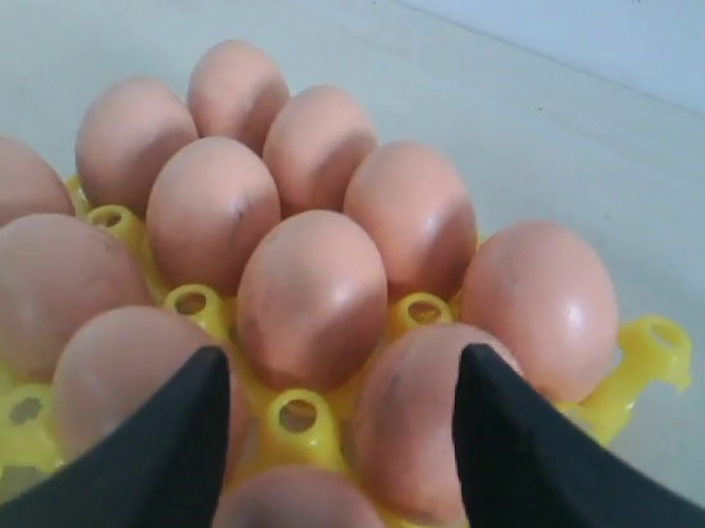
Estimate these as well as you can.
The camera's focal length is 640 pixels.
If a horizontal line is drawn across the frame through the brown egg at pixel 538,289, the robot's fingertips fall below it.
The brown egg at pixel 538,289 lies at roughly 165 millimetres from the camera.
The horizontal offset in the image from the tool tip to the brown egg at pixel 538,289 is 50 millimetres to the right.
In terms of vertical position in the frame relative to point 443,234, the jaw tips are further down.
